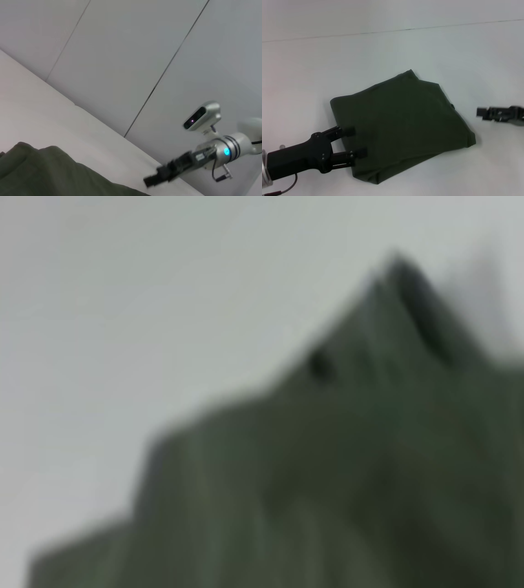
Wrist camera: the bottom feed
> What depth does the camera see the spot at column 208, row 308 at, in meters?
0.529 meters.
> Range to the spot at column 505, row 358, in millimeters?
338 millimeters.
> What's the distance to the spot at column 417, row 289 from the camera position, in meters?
0.375 meters.
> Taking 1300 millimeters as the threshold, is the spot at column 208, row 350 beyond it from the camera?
No.
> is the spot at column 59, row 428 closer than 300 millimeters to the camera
No.
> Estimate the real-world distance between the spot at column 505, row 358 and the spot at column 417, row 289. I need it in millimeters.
49 millimeters.
